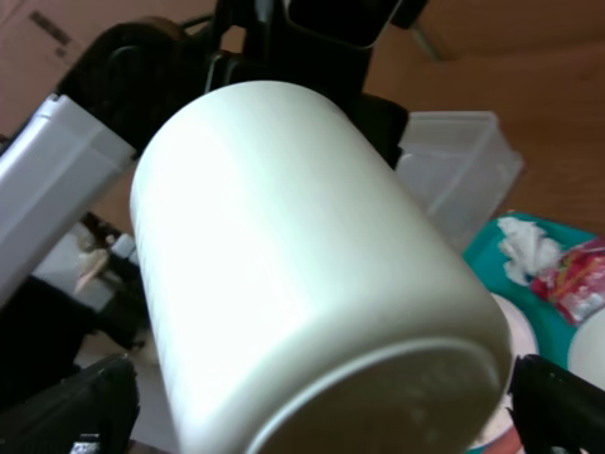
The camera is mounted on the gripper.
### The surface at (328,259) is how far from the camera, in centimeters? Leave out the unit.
6.3

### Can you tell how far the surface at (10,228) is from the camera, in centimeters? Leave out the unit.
26.0

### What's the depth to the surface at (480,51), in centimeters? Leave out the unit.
84.6

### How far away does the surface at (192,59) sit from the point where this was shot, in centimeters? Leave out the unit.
23.2

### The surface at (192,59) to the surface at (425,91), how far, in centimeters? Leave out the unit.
82.0

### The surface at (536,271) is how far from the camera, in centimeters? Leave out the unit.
44.5

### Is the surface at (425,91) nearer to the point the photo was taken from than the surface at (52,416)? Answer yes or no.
No

